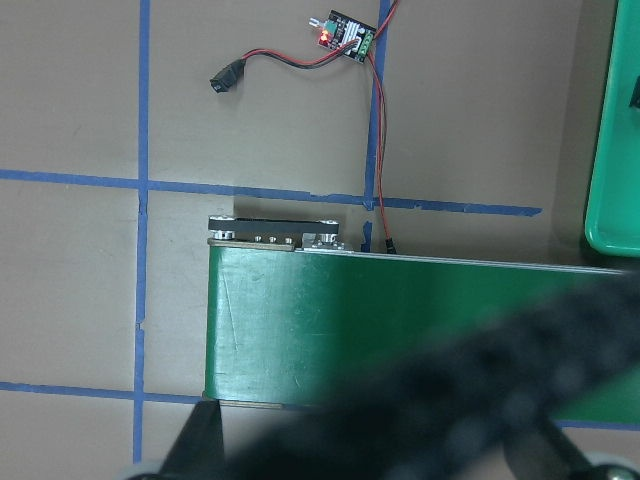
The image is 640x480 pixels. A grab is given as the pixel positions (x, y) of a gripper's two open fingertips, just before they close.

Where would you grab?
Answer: [[218, 61], [245, 89]]

